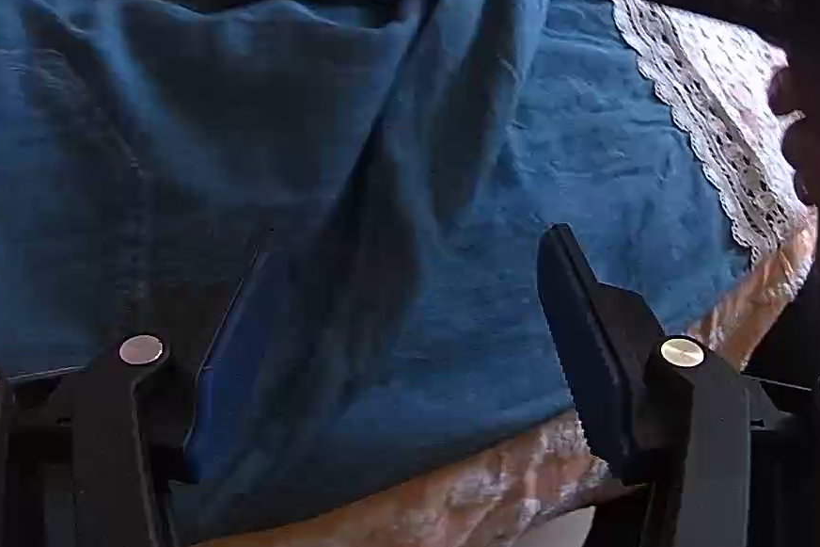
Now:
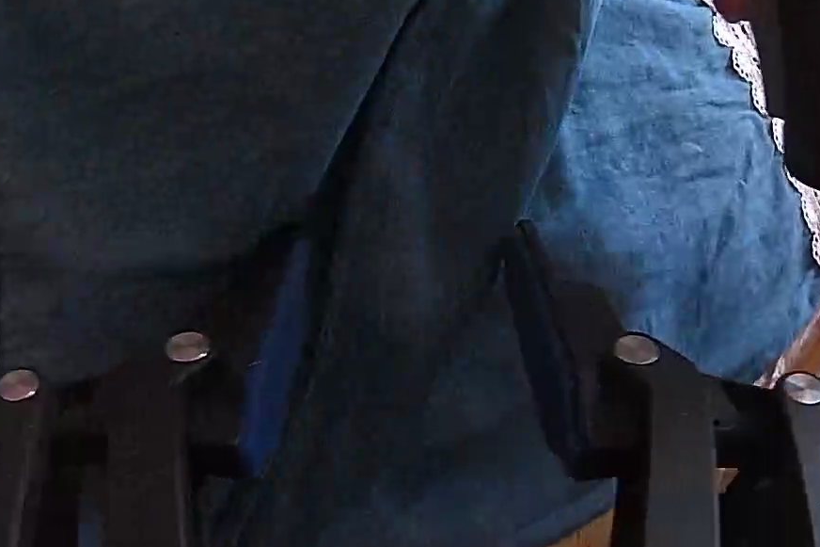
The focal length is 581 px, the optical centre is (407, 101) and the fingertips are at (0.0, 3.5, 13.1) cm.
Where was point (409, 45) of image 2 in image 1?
[403, 81]
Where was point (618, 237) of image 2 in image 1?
[556, 213]
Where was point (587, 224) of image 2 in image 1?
[531, 202]
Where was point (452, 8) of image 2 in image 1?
[430, 55]
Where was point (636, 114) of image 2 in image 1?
[568, 128]
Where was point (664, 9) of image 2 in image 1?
[593, 53]
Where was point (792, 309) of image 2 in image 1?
[714, 276]
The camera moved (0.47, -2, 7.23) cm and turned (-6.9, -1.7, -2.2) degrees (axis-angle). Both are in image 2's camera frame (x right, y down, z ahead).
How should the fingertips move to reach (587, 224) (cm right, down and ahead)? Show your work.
In image 1: (531, 202)
Lens distortion: small
Corrected for the turn = (531, 202) rotated by (6.9, 1.7, 2.2) degrees = (545, 136)
Shift in y = 136 - 224 = -88 px
Pixels from centre = 136 - 101 = 35 px
Depth = (focal length * move down - pixels from centre * move ahead) / shift = (581 * (-2) - 35 * 7.23) / (-88) = (-1162 - 253.05) / (-88) = -1415.05 / (-88) = 16.1 cm
Right of the camera ≈ 5.2 cm
Down from the camera ≈ 3.6 cm
From the fingertips = (right, down, depth) - fingertips = (5.2, 3.6, 16.1) - (0.0, 3.5, 13.1) = (5.2, 0.1, 3.0) cm
Between the fingers? no
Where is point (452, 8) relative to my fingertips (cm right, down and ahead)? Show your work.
In image 1: (430, 55)
Lens distortion: small
Corrected for the turn = (430, 55) rotated by (6.9, 1.7, 2.2) degrees = (451, -15)
Shift in y = -15 - 8 = -23 px
Pixels from centre = -15 - 101 = -116 px
Depth = (focal length * move down - pixels from centre * move ahead) / shift = (581 * (-2) - (-116) * 7.23) / (-23) = (-1162 - (-838.68)) / (-23) = -323.32 / (-23) = 14.1 cm
Right of the camera = (x - centre x) * depth / focal length = (452 - 407) * 14.1 / 581 = 1.1 cm
Down from the camera = (y - centre y) * depth / focal length = (8 - 101) * 14.1 / 581 = -2.3 cm
From the fingertips = (right, down, depth) - fingertips = (1.1, -2.3, 14.1) - (0.0, 3.5, 13.1) = (1.1, -5.8, 1.0) cm
Between the fingers? no
